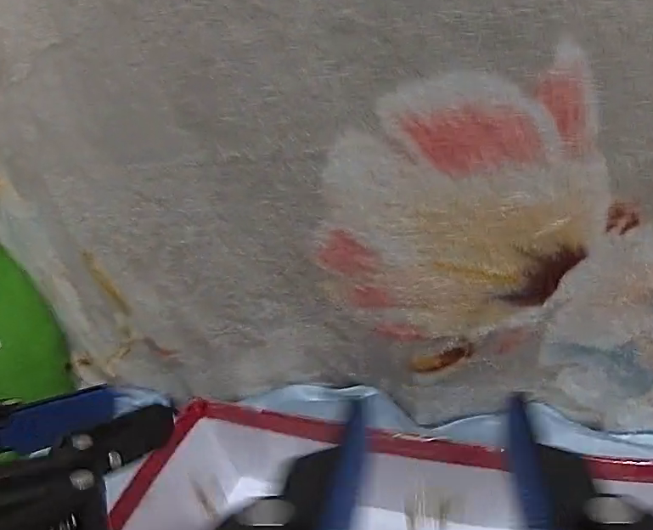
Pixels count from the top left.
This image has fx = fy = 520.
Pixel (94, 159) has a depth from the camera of 0.354 m.
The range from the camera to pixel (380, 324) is 0.348 m.
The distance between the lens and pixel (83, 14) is 0.282 m.
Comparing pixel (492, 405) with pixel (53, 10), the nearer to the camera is pixel (53, 10).
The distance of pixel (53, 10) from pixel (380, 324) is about 0.311 m.
